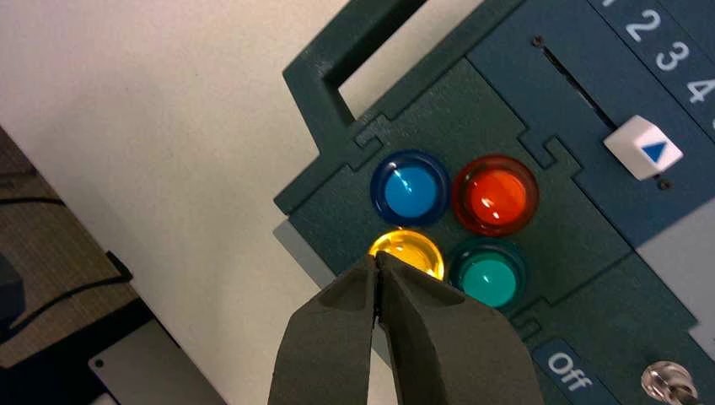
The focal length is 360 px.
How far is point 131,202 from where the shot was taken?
0.278 metres

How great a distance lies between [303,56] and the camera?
0.149 metres

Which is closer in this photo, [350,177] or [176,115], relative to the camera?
[350,177]

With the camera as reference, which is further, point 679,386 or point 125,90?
point 125,90

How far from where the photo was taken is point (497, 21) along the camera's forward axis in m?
0.134

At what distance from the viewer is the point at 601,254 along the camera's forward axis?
14.0 centimetres

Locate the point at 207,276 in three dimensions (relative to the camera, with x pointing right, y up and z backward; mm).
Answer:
(-114, -58, -275)

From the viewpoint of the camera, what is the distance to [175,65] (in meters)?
0.254

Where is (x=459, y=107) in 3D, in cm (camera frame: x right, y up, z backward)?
(4.1, 3.7, -14.1)

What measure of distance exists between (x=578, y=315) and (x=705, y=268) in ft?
0.156

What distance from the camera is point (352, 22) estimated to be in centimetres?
14.4

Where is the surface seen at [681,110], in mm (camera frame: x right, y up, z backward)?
(117, 33, -128)

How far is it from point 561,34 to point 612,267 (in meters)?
0.092

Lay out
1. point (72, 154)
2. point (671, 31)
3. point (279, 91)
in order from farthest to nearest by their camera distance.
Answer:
point (72, 154), point (279, 91), point (671, 31)

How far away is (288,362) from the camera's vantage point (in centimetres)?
7.0

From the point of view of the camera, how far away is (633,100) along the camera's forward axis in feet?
0.427

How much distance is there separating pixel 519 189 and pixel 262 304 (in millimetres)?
206

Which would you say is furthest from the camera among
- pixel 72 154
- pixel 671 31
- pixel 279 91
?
pixel 72 154

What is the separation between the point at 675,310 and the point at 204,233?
0.273m

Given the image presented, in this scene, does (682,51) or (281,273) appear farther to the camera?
(281,273)

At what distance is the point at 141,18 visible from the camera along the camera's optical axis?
253mm

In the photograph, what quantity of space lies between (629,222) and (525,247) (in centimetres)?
3.9

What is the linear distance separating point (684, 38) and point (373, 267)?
135 millimetres
